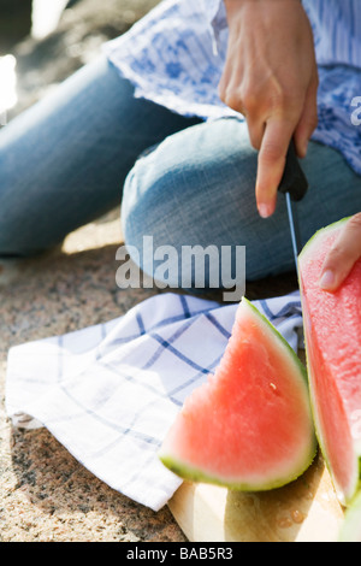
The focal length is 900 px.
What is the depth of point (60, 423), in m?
1.066
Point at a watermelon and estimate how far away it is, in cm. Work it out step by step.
Position in the image: (246, 414)
Edges: (219, 484), (274, 330)
Apparent size = sqrt((274 - 219)^2 + (484 - 330)^2) = 164 px
True size ≈ 17.1 cm
Distance = focal length * true size / apparent size = 900 * 17.1 / 164 = 93.8 cm
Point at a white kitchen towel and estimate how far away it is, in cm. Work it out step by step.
Position in the image: (129, 383)
Edges: (21, 426), (297, 294)
Apparent size = sqrt((297 - 21)^2 + (426 - 294)^2) = 306 px
True size ≈ 38.6 cm
Distance = focal length * true size / apparent size = 900 * 38.6 / 306 = 113.5 cm
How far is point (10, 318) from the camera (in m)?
1.415
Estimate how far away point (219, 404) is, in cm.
95.5
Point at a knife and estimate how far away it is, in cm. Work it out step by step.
Position in the image: (294, 195)
Edges: (291, 140), (297, 275)
Apparent size = sqrt((297 - 291)^2 + (275 - 140)^2) = 135 px
True size ≈ 16.5 cm
Distance = focal length * true size / apparent size = 900 * 16.5 / 135 = 110.0 cm
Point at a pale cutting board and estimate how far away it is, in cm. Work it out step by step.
Position in the image: (261, 511)
Edges: (173, 516), (342, 508)
Apparent size = sqrt((342 - 173)^2 + (516 - 508)^2) = 169 px
True size ≈ 17.2 cm
Distance = focal length * true size / apparent size = 900 * 17.2 / 169 = 91.6 cm
